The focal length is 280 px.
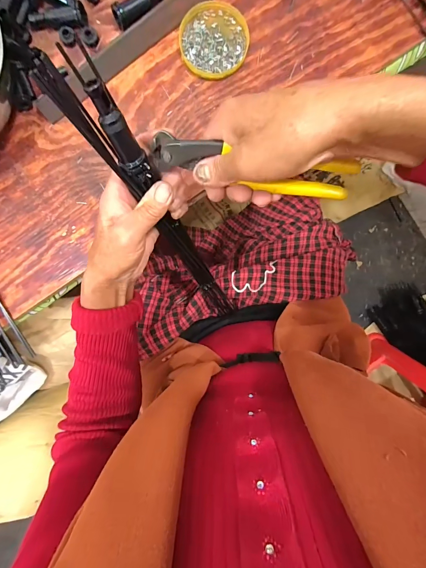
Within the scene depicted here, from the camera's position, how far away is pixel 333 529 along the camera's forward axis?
0.141 meters

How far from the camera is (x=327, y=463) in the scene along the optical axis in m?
0.155

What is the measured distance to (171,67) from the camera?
0.343 meters

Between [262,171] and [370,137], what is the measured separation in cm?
6.4

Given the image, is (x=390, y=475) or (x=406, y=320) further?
(x=406, y=320)

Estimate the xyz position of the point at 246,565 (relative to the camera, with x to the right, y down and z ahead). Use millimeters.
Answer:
(16, 134, 137)

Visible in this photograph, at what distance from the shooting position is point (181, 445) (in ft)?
0.594

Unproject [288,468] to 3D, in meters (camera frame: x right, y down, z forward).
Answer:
(0.046, 0.113, 0.175)

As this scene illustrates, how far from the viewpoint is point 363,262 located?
3.717 ft

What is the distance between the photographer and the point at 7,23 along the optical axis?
12.23 inches

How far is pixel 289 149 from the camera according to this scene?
171 millimetres

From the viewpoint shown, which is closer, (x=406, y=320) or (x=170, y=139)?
(x=170, y=139)

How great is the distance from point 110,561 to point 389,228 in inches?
50.89

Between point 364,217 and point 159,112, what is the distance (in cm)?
102.7

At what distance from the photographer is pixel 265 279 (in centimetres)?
50.3

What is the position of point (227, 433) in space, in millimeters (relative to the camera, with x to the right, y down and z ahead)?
(11, 111, 210)

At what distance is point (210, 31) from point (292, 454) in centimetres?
45.3

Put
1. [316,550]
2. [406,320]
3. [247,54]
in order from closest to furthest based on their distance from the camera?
[316,550], [247,54], [406,320]

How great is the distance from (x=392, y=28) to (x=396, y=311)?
99.9cm

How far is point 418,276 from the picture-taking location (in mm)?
1139

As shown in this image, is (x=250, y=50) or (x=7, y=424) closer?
(x=250, y=50)

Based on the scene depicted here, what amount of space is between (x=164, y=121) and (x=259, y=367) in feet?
1.044

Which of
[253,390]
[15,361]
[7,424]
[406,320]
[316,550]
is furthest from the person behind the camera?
[406,320]
